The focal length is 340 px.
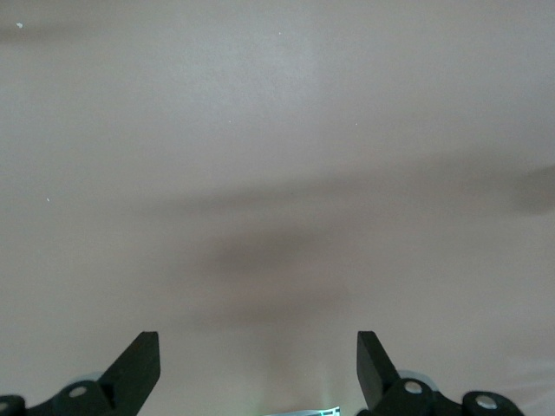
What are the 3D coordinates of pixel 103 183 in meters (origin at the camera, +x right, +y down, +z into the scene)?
(-0.276, -0.045, 0.523)

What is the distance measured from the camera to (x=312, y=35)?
47.8 centimetres

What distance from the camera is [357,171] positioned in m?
0.543

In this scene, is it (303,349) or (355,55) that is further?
(303,349)

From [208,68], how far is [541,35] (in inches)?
19.46

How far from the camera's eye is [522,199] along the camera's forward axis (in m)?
0.577

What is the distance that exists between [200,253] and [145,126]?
8.67 inches

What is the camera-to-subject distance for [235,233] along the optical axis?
56.3cm

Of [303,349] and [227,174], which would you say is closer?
[227,174]

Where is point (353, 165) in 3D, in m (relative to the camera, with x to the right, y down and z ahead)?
(0.117, -0.075, 0.540)

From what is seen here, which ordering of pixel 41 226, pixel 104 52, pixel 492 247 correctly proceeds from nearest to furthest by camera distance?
pixel 104 52 < pixel 41 226 < pixel 492 247

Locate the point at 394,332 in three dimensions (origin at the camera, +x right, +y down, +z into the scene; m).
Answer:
(0.220, 0.233, 0.647)

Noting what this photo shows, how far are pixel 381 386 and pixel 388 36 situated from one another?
501 millimetres

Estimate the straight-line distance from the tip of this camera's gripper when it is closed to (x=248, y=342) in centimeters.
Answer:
50.6

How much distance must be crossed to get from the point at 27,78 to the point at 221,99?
272 millimetres

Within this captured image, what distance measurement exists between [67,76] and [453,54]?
56.4 cm

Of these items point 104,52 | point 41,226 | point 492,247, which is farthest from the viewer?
point 492,247

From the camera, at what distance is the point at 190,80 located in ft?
1.593

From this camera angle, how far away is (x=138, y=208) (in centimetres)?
53.9

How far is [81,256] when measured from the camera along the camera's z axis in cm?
55.7

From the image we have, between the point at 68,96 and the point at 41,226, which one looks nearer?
the point at 68,96

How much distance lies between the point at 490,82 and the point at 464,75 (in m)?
0.044

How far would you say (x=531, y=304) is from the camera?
64.8 centimetres

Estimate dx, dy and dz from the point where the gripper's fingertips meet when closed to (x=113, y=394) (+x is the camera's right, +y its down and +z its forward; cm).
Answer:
(-4.7, 0.0, -5.1)

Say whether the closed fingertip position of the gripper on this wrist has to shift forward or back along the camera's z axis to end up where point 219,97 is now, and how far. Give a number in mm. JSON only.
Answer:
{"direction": "forward", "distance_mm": 331}

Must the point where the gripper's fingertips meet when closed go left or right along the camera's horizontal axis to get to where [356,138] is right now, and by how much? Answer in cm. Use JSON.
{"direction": "right", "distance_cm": 13.1}

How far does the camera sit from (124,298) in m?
0.587
